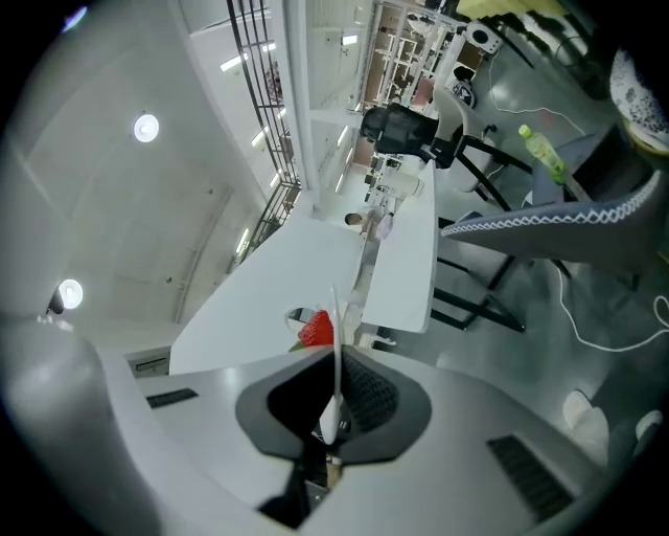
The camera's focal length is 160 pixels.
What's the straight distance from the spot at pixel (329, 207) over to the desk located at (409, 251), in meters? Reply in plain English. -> roughly 5.80 metres
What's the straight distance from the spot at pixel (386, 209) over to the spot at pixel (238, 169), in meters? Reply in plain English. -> roughly 5.35 metres
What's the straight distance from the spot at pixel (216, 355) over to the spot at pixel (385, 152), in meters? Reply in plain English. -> roughly 3.58 metres
